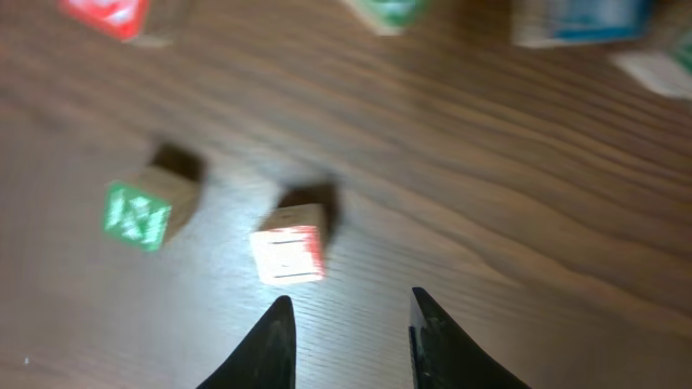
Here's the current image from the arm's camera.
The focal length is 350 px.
From this vantage point, how far off is the cube at (152, 199), in centimetres? Leave out the unit. -> 17
width of the cube at (152, 199), in centimetres? Leave out the unit. -> 4
